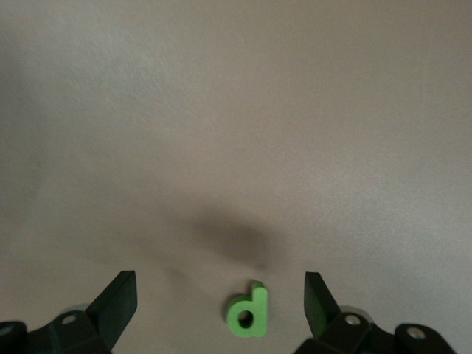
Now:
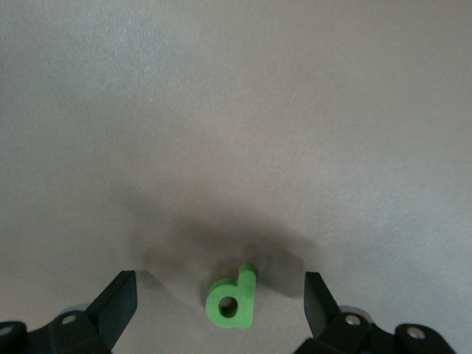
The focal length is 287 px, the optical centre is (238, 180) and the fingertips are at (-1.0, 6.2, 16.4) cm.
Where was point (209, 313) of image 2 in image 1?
[229, 326]
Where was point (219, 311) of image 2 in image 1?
[238, 323]
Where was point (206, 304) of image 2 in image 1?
[226, 319]
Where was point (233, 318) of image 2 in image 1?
[250, 329]
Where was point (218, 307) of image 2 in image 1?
[237, 320]
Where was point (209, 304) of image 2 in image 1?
[229, 318]
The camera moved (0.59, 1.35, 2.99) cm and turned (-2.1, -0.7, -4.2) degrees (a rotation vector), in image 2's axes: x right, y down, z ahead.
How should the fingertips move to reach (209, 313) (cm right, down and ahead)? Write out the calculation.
Same point in image 1: (229, 326)
Lens distortion: small
With the camera's turn undone = (229, 326) rotated by (2.1, 0.7, 4.2) degrees = (223, 312)
Disparity in x = 223 - 209 = 14 px
Pixels from centre = 223 - 238 = -15 px
Depth = (focal length * move right - pixels from centre * move ahead) / disparity = (287 * 0.59 - (-15) * 2.99) / 14 = (169.33 - (-44.85)) / 14 = 214.18 / 14 = 15.3 cm
Right of the camera = (x - centre x) * depth / focal length = (209 - 238) * 15.3 / 287 = -1.5 cm
Down from the camera = (y - centre y) * depth / focal length = (313 - 180) * 15.3 / 287 = 7.1 cm
From the fingertips = (right, down, depth) - fingertips = (-1.5, 7.1, 15.3) - (-1.0, 6.2, 16.4) = (-0.5, 0.9, -1.1) cm
Between the fingers? yes
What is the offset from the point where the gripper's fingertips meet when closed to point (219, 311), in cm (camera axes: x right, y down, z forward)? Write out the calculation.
Same point in image 1: (238, 323)
Lens distortion: small
With the camera's turn undone = (238, 323) rotated by (2.1, 0.7, 4.2) degrees = (232, 310)
Disparity in x = 232 - 219 = 13 px
Pixels from centre = 232 - 238 = -6 px
Depth = (focal length * move right - pixels from centre * move ahead) / disparity = (287 * 0.59 - (-6) * 2.99) / 13 = (169.33 - (-17.94)) / 13 = 187.27 / 13 = 14.4 cm
Right of the camera = (x - centre x) * depth / focal length = (219 - 238) * 14.4 / 287 = -1.0 cm
Down from the camera = (y - centre y) * depth / focal length = (311 - 180) * 14.4 / 287 = 6.6 cm
From the fingertips = (right, down, depth) - fingertips = (-1.0, 6.6, 14.4) - (-1.0, 6.2, 16.4) = (0.0, 0.4, -2.0) cm
Between the fingers? yes
